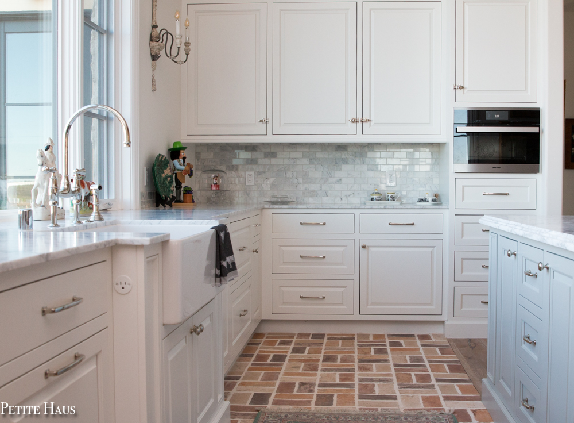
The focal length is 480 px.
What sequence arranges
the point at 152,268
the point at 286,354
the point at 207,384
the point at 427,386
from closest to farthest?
the point at 152,268 < the point at 207,384 < the point at 427,386 < the point at 286,354

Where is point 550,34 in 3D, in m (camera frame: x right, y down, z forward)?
(1.83, -1.23, 3.30)

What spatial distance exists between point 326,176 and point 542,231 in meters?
2.45

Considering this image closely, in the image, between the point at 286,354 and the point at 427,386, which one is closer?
the point at 427,386

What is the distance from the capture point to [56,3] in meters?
2.21

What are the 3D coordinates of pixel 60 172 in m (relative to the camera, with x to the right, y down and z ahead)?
(-1.04, -0.18, 2.18)

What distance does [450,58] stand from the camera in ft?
11.1

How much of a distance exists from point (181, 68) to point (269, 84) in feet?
2.26

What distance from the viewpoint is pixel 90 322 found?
122 cm

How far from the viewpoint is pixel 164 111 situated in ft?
10.8

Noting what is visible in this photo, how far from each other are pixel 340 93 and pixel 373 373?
2.02 metres

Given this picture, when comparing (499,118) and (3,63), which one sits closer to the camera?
(3,63)

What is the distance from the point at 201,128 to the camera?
3.65 metres

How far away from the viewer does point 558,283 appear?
156 cm

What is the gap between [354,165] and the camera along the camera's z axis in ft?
13.0

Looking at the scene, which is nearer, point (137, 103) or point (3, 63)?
point (3, 63)

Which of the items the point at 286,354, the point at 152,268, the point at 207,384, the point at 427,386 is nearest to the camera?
the point at 152,268

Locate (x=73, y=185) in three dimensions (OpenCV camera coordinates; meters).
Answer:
(-0.84, -0.10, 1.86)

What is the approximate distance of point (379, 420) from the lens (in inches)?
83.8

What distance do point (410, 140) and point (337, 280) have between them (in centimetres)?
118

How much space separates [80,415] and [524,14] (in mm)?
3648

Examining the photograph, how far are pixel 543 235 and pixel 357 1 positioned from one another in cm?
258

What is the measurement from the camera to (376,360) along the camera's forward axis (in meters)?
2.92
